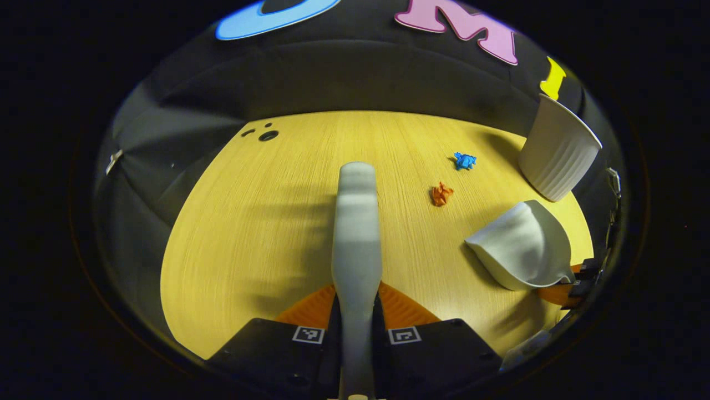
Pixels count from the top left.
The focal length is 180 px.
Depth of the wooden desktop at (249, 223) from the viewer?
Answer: Approximately 224 mm.
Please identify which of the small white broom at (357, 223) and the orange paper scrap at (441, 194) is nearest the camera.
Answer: That's the small white broom.
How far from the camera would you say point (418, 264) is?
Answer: Roughly 191 mm.
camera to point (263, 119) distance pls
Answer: 442 mm.
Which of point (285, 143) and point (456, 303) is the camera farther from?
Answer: Point (285, 143) sits farther back.
